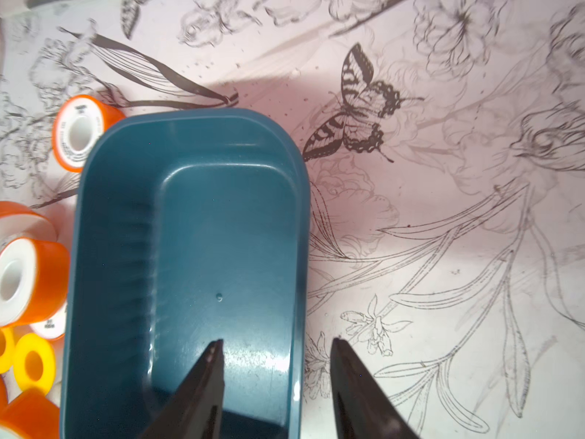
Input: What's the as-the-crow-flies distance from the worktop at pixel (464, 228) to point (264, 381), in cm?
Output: 18.1 cm
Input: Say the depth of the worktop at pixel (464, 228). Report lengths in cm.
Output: 17.4 cm
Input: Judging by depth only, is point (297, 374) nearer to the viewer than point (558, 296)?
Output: yes
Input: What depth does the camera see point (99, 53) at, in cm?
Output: 25.1 cm
